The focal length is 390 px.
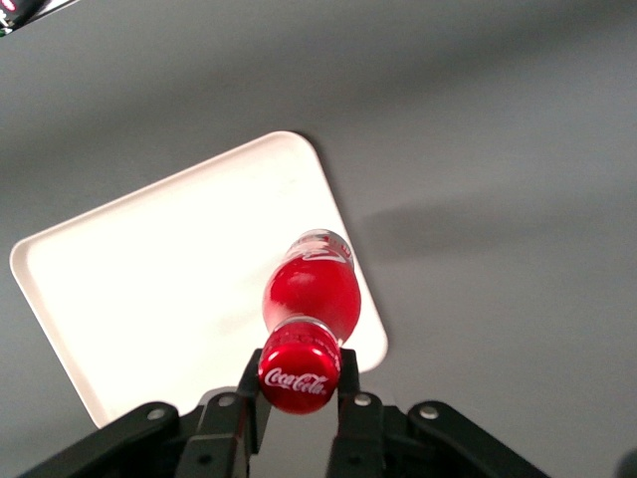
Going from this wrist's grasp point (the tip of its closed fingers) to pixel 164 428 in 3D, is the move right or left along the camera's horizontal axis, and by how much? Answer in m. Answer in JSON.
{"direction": "left", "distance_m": 0.033}

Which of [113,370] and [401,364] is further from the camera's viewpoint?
[113,370]

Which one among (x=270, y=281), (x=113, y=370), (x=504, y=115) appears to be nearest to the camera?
(x=270, y=281)

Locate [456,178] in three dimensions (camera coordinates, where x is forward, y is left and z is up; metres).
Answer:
(0.371, -0.129, 0.059)

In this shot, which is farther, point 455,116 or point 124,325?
point 124,325

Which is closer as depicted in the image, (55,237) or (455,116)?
(455,116)

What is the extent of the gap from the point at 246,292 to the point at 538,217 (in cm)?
30.7

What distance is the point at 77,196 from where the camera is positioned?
0.41m

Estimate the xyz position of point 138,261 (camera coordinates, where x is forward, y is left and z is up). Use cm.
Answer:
(41.7, 20.1, -2.4)

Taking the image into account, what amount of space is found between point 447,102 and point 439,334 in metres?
0.23

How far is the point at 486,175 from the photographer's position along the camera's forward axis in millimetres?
368

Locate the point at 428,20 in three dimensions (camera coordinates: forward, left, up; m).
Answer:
(0.343, -0.095, 0.197)

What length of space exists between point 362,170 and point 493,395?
284mm

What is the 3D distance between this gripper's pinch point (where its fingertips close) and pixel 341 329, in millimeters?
29

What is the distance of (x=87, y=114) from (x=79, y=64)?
0.05 m

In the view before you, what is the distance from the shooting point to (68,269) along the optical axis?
0.43m

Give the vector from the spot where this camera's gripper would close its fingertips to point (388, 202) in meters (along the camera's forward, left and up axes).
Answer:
(0.227, -0.075, 0.090)

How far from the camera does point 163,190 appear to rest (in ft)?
1.31

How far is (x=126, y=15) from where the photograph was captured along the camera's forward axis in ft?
1.19

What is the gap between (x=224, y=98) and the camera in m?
0.37

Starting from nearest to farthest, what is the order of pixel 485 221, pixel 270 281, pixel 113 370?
pixel 270 281 < pixel 485 221 < pixel 113 370

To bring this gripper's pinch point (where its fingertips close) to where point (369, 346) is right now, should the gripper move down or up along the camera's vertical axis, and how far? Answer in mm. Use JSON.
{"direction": "down", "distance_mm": 61}

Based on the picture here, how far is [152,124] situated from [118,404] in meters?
0.33

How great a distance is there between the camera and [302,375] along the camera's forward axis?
0.402 ft

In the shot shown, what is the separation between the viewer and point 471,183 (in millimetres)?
371

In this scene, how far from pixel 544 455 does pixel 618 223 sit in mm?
268

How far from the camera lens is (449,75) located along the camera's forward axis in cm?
35.1
